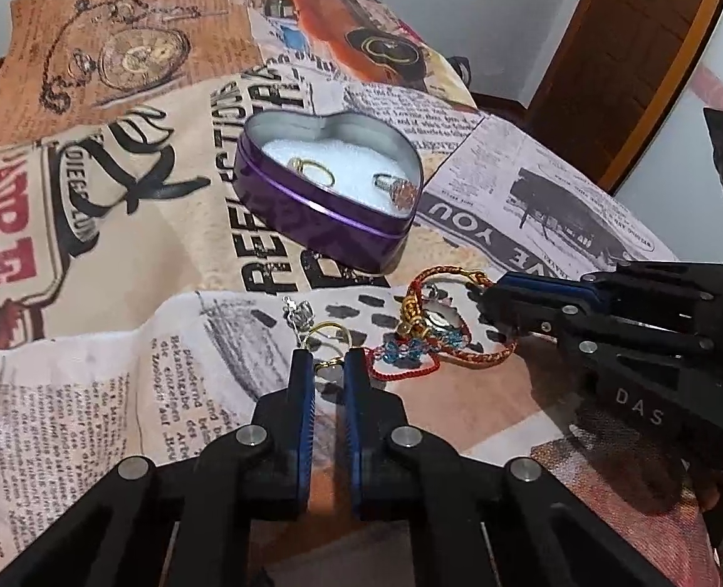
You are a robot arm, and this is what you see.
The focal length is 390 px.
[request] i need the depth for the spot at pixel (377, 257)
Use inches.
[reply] 7.0 inches
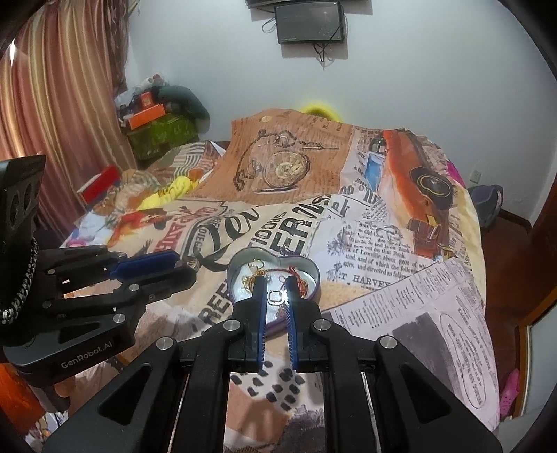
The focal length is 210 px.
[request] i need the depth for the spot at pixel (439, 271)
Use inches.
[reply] 8.7 inches
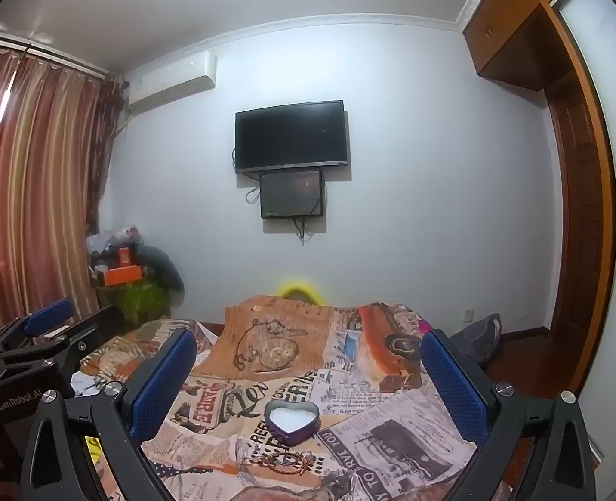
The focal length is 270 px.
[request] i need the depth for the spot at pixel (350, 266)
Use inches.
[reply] 66.6 inches
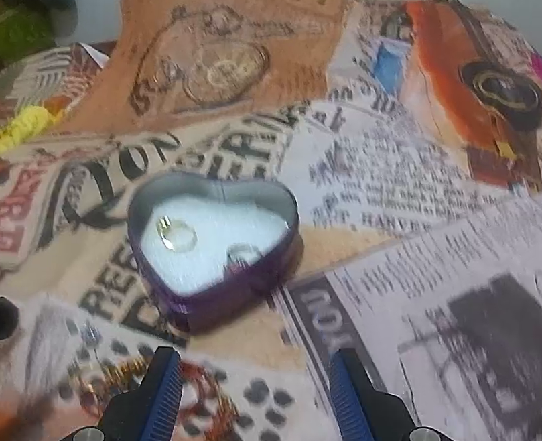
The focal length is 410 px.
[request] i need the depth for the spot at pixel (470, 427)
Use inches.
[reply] 6.3 inches
